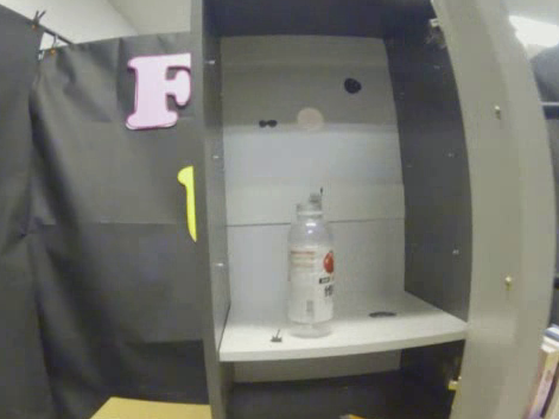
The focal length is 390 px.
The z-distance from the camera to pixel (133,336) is 101.3 centimetres.
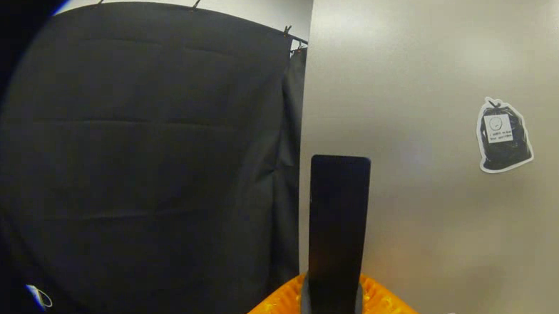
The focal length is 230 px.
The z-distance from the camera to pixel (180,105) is 72.4 centimetres.
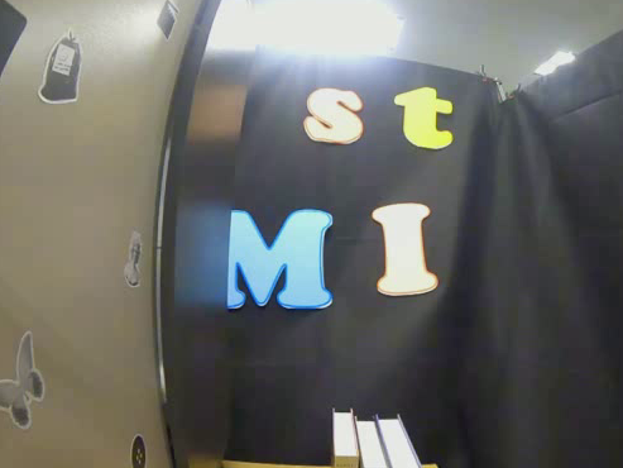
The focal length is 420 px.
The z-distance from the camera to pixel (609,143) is 74.7 centimetres.
